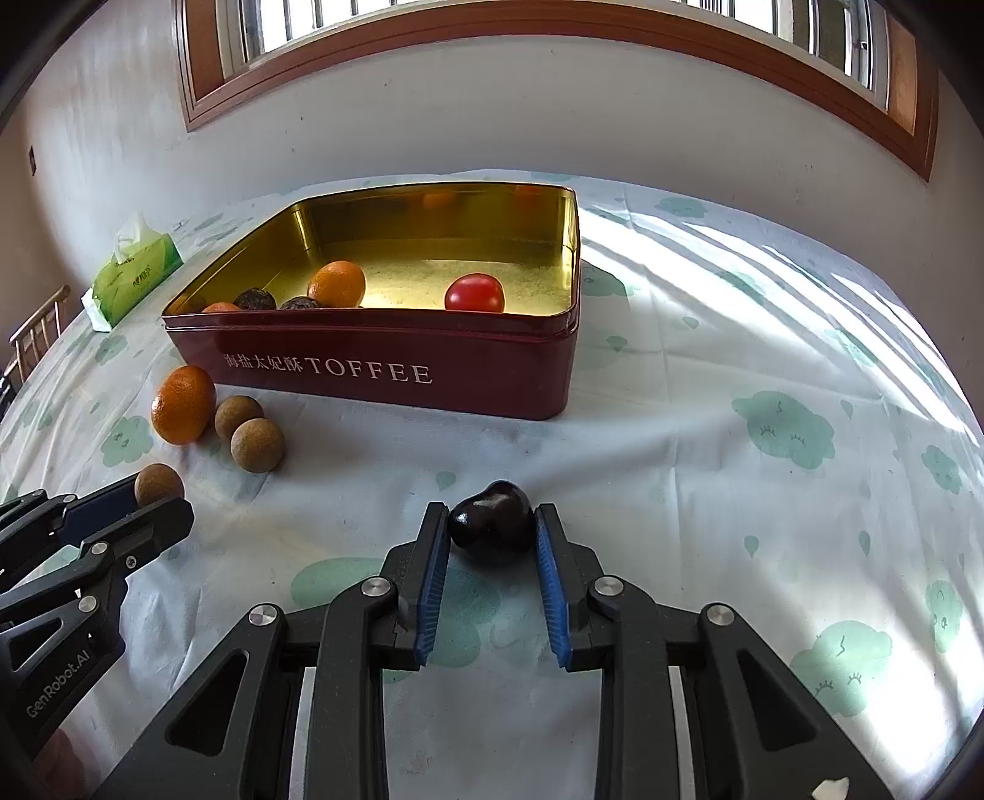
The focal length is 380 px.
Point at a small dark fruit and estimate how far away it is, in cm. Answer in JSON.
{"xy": [493, 526], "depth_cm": 11.0}
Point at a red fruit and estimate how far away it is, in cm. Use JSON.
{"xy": [473, 293], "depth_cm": 18.2}
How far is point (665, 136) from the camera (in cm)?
40.4
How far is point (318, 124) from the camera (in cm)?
49.0
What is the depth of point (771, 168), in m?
0.369
